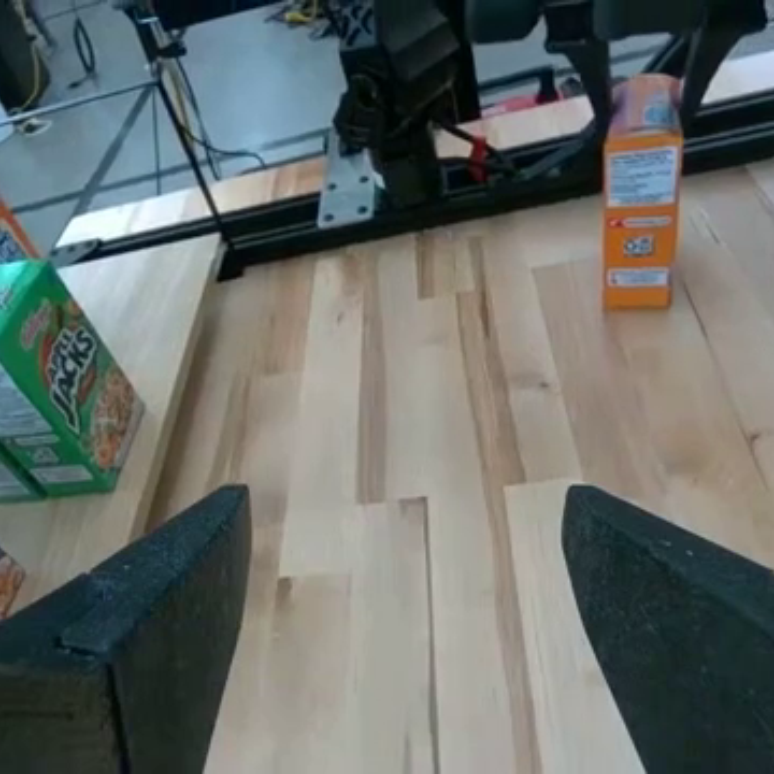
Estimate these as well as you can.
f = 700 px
Question: If I pad the canvas so the green cereal box at pixel column 22, row 357 ends up centred, which side needs the extra padding, left or right?
Answer: left

Question: Turning the picture 90 degrees clockwise into portrait, which half would hold the orange box at pixel column 643, row 149, the bottom or top?
Answer: bottom

